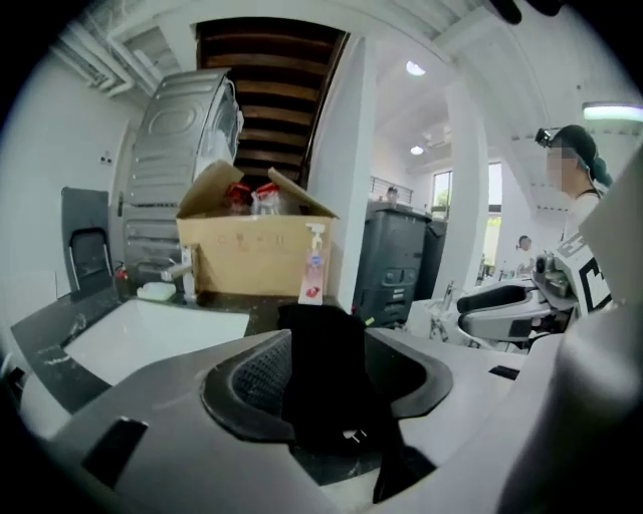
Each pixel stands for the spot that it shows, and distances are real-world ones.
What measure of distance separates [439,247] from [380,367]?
1.418 metres

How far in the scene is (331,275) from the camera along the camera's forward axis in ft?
3.098

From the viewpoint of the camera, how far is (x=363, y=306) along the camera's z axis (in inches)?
39.23

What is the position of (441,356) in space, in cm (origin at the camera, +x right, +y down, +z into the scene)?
(5.4, 4.7, 5.2)

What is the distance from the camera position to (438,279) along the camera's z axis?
1.045 meters

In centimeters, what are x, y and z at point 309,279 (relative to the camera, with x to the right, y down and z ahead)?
(-4.7, 7.1, 45.4)

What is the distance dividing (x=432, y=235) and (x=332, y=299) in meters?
1.183

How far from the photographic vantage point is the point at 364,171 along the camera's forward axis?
71.5cm

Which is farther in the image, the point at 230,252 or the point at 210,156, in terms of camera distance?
the point at 210,156

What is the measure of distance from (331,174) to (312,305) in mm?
1061

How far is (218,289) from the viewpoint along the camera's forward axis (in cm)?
46.1

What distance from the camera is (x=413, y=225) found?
973 millimetres

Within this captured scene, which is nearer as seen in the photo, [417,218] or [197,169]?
[197,169]

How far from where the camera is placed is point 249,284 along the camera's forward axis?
1.571 feet

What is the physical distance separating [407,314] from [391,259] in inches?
21.08

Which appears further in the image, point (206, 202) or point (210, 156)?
point (210, 156)

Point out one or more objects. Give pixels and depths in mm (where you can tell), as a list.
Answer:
- dark grey bin (397, 266): 989 mm
- white pillar (346, 181): 798 mm
- black cloth bag (327, 387)
- cardboard box (251, 251): 442 mm
- soap bottle (313, 266): 447 mm

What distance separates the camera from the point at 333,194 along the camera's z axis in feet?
3.304
